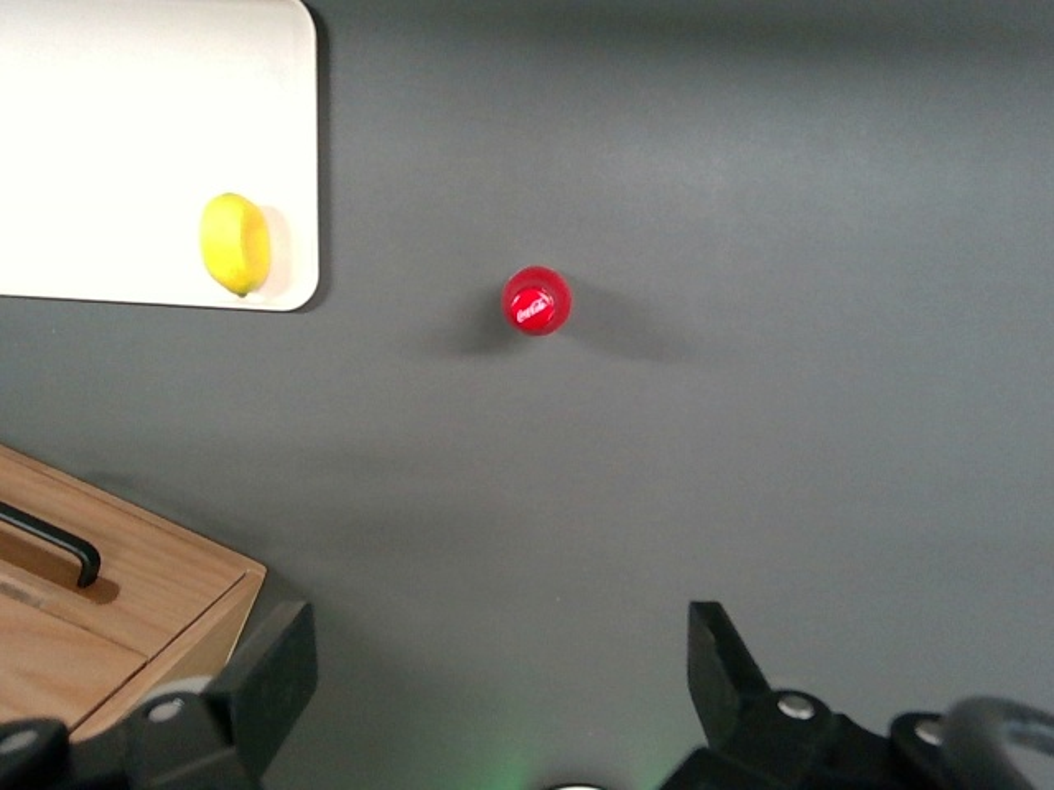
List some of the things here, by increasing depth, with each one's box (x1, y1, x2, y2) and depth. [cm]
red bottle: [502, 267, 573, 336], 43.6 cm
yellow lemon: [199, 193, 270, 296], 51.3 cm
wooden drawer box: [0, 446, 265, 739], 53.3 cm
white tray: [0, 0, 318, 311], 54.7 cm

